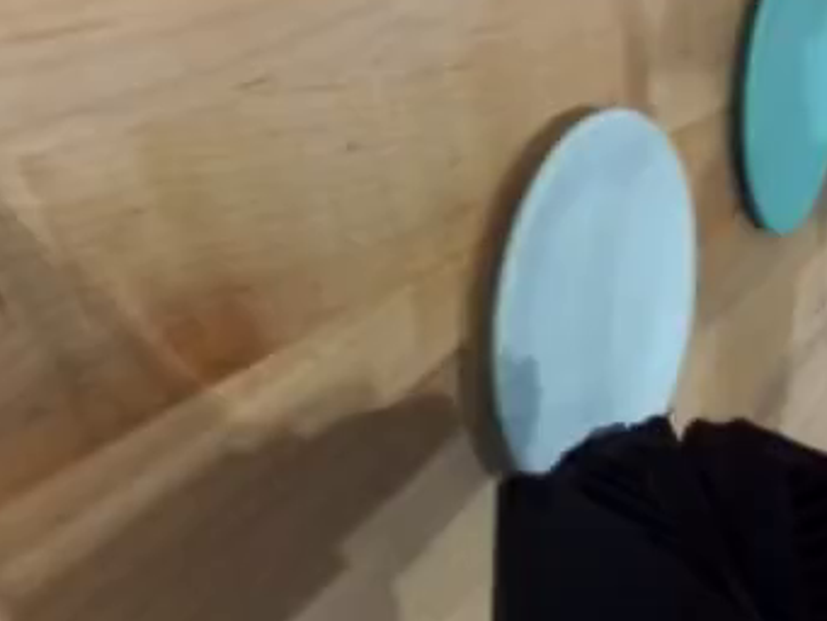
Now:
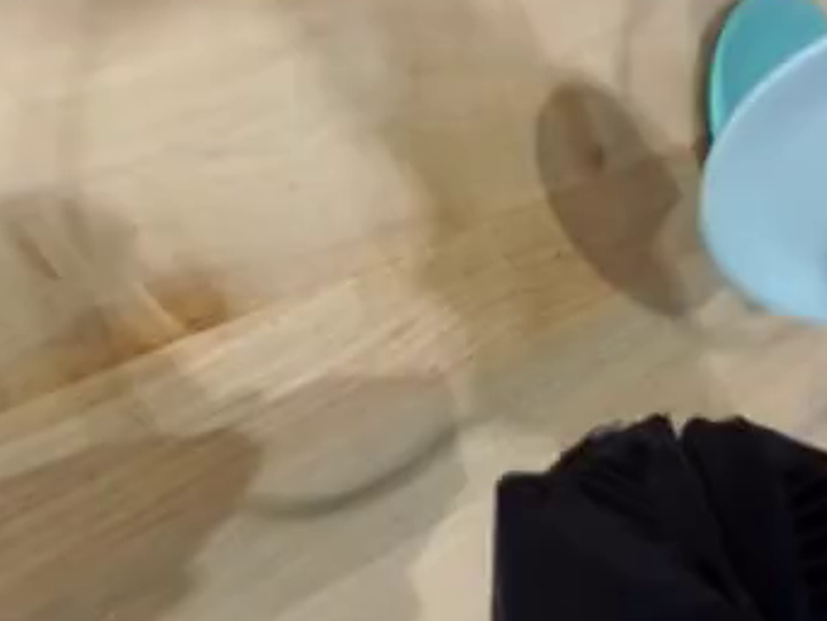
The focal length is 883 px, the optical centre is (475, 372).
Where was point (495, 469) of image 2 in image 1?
hidden
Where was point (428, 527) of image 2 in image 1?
[450, 604]
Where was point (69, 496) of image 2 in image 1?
out of view
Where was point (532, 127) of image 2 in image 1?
[602, 75]
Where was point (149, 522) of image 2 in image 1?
out of view
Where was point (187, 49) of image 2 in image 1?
out of view
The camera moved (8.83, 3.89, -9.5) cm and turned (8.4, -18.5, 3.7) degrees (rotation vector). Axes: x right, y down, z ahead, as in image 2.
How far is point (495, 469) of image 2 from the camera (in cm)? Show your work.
In image 1: hidden, so can't triangulate
Depth by eye ≈ 32.5 cm
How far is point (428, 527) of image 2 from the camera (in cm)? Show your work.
In image 1: (450, 604)
Lens distortion: small
With the camera's turn undone = (450, 604) rotated by (-8.4, 18.5, -3.7) degrees = (771, 757)
Shift in x = 771 − 428 = 343 px
Pixels from centre = 771 − 475 = 296 px
Depth = (focal length × move right − pixels from centre × move ahead) / shift = (883 × 8.83 − 296 × (-9.5)) / 343 = (7796.89 − (-2812)) / 343 = 10608.89 / 343 = 30.9 cm
